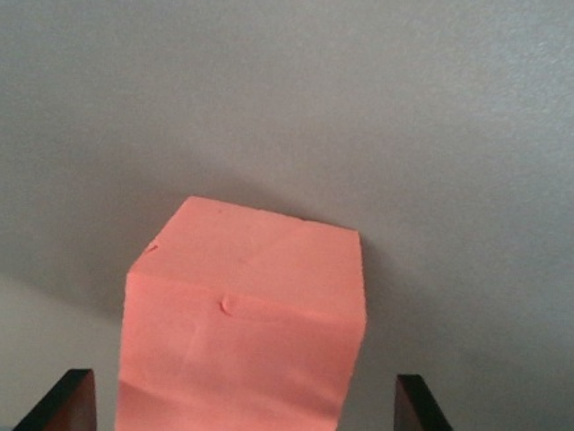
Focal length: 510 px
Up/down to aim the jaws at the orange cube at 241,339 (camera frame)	up
